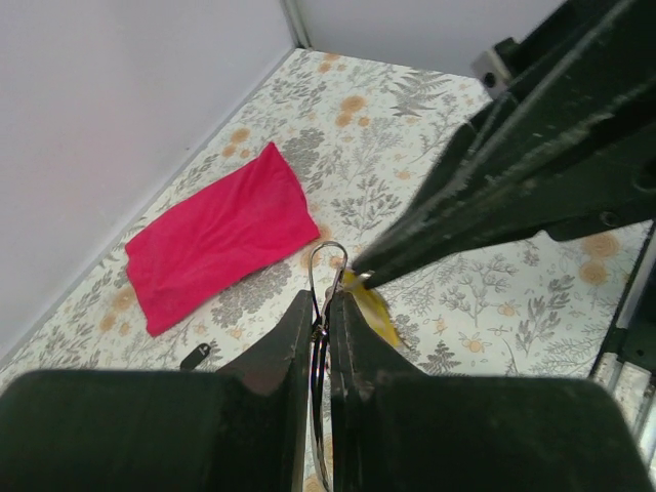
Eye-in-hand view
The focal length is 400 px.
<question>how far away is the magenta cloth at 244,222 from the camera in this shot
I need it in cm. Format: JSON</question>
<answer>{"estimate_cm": 61.1}</answer>
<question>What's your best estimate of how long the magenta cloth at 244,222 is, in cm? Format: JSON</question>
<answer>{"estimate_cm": 29.1}</answer>
